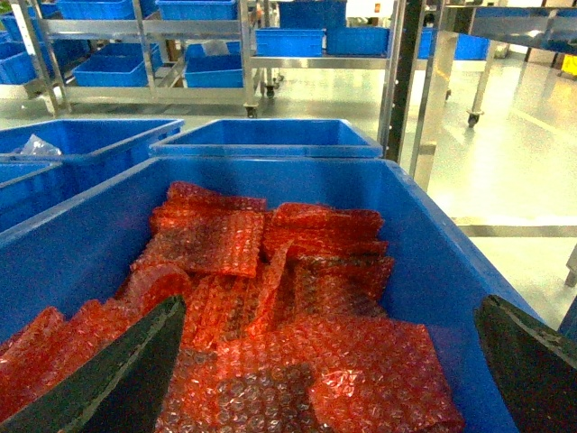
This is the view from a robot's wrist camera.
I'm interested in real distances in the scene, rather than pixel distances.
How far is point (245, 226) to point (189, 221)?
8 centimeters
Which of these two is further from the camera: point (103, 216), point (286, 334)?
Point (103, 216)
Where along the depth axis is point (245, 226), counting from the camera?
44 centimeters
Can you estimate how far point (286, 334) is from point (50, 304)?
19 centimeters
